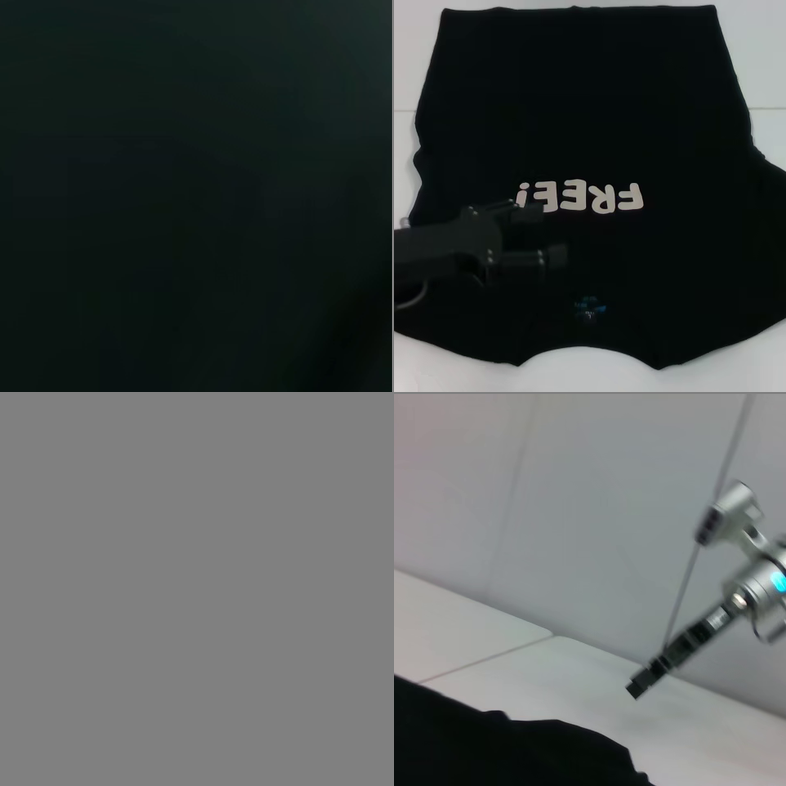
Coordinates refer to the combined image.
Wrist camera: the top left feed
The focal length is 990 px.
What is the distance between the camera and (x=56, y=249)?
0.36 m

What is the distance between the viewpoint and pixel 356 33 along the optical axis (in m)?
0.36

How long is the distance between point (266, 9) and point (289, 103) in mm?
50

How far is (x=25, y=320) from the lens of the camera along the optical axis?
1.151 ft

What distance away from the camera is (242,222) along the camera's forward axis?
338mm

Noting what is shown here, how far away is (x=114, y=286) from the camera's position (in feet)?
1.13

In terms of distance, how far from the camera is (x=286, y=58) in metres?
0.37

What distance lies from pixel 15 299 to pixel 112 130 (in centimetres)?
7.6

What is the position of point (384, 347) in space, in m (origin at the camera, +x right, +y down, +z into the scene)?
(0.053, 0.043, 0.297)

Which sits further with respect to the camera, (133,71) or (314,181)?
(133,71)

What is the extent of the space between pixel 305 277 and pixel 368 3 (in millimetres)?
111

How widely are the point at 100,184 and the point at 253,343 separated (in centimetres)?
9.3

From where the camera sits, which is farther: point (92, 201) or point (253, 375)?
point (92, 201)

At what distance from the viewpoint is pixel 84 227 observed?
364mm

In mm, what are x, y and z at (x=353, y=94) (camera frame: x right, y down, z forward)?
(53, -35, 349)

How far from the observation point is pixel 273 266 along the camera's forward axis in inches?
12.77
